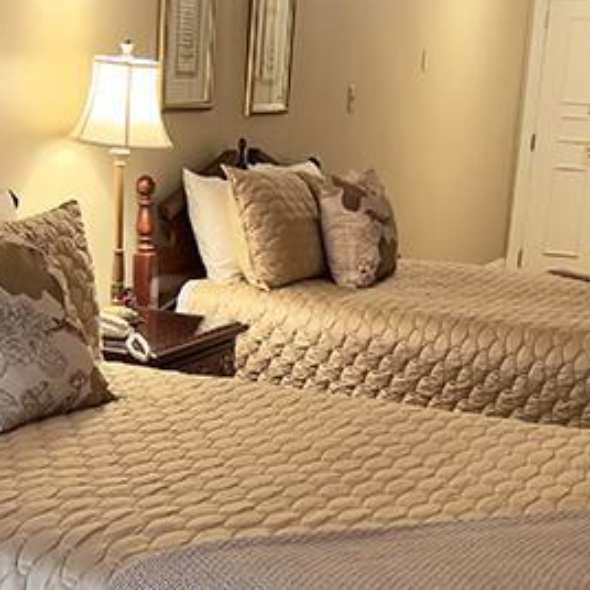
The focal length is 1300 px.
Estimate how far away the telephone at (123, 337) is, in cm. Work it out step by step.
Edge pixels: (132, 308), (132, 359)
Real size across the line of sight ~ 13.9 cm
Size in pixels = 359 - 308 = 51 px
Distance = focal length * real size / size in pixels = 1300 * 13.9 / 51 = 354.3 cm
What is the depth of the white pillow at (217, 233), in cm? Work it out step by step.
Edge pixels: (205, 175), (222, 283)
Real size across the line of sight ~ 37.0 cm
Size in pixels = sqrt((222 - 205)**2 + (283 - 175)**2) = 109 px
Distance = focal length * real size / size in pixels = 1300 * 37.0 / 109 = 441.3 cm
